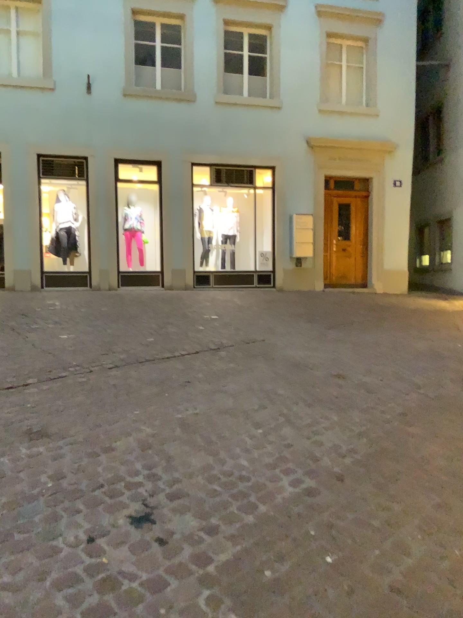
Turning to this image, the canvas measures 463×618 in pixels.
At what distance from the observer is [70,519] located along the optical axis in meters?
2.14

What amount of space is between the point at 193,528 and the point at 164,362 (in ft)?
8.19

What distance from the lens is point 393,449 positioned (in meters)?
2.92

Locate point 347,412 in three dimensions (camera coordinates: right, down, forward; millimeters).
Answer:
(797, 754, 3471)

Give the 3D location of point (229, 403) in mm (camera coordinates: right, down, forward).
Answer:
(-10, 709, 3576)

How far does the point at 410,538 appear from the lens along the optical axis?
2.07 metres

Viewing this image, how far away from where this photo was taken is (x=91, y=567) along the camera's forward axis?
6.09 feet

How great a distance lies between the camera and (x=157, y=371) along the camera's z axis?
424 cm

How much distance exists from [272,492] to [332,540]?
428 mm

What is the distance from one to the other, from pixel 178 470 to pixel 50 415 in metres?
1.12

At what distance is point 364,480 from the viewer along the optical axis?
2543 millimetres

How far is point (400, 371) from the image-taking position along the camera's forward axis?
4.50 metres

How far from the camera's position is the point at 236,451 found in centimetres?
283

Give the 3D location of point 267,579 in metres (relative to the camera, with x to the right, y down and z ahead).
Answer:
(0.13, 0.99, 1.81)

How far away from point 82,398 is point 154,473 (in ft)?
4.08

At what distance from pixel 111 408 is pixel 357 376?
6.83 ft

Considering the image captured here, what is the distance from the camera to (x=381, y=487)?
2.48 meters
